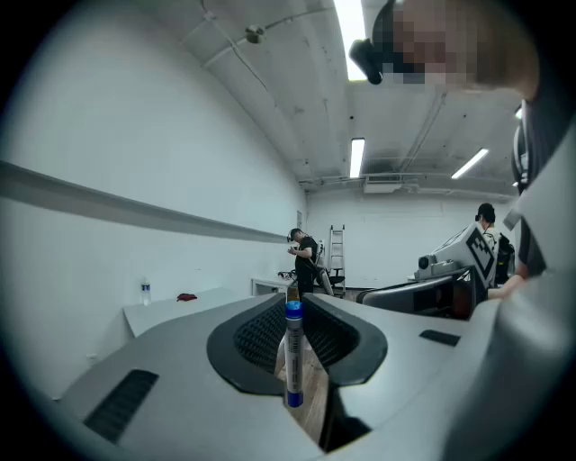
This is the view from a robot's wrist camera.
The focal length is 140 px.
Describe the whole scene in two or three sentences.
A wide-angle view shows a white-walled room with long ceiling lights, and a blue-and-grey cylindrical object that looks like a marker stands out in the foreground against grey and black equipment. A person in dark clothes stands near a ladder toward the back, and another person is on the right. Part of a person with a blurred face is close to the camera at the top right.

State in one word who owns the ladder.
Unknown

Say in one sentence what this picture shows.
A fisheye view from a gripper shows a marker-like cylinder with blue ends in front of the camera, in a white room with several people and a ladder.

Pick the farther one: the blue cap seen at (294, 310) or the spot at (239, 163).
spot at (239, 163)

